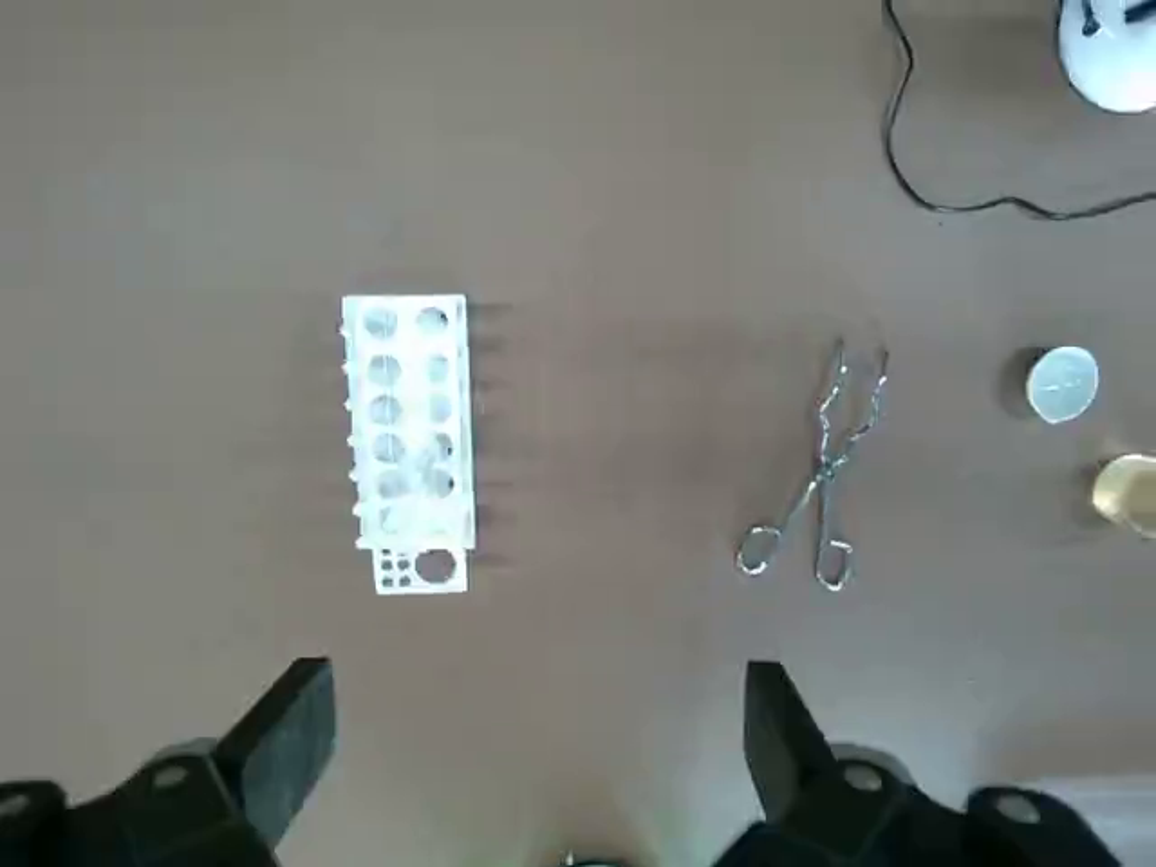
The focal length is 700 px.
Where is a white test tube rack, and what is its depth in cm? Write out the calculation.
Position in the image: (407, 441)
Endpoints: (402, 294), (416, 592)
Apparent size = √((416 - 402)² + (592 - 294)²) = 298 px
Physical size ≈ 22.3 cm
Depth = focal length × physical size / apparent size = 700 × 22.3 / 298 = 52.4 cm
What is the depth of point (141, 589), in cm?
61.7
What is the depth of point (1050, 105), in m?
0.58
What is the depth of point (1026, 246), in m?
0.61
